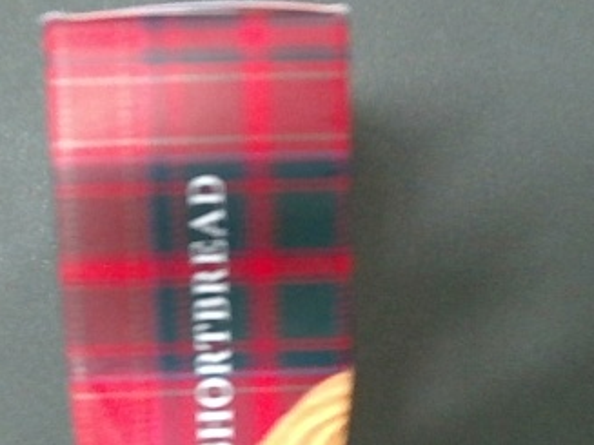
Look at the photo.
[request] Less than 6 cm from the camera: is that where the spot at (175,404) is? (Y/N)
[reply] N
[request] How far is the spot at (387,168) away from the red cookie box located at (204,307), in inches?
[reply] 4.4 in
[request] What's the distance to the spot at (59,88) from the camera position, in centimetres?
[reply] 9.3 cm
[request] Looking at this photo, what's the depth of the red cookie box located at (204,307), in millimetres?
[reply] 92 mm
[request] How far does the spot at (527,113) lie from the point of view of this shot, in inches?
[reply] 7.6 in
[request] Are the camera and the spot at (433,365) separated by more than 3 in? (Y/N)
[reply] Y
